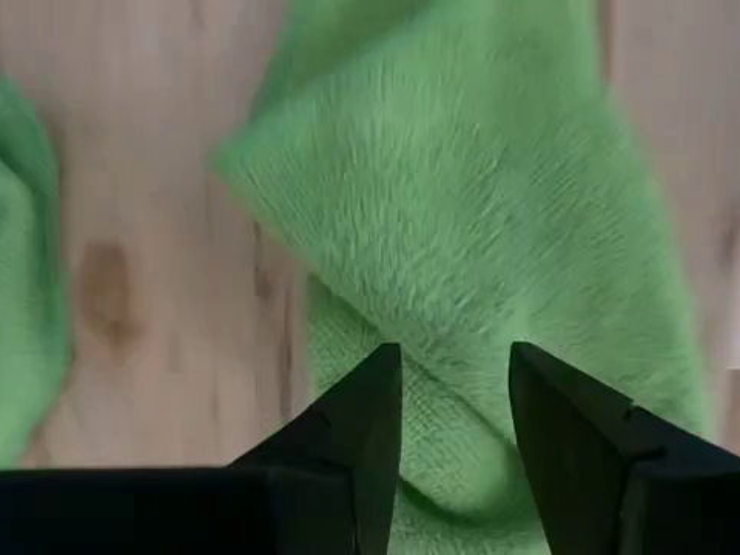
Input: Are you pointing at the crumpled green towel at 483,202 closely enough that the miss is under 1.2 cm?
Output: no
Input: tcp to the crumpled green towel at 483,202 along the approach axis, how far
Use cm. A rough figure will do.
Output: 3
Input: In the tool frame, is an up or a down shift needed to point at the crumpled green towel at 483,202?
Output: up
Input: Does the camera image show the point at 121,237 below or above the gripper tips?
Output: above
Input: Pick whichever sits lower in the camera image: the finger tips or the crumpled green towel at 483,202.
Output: the finger tips
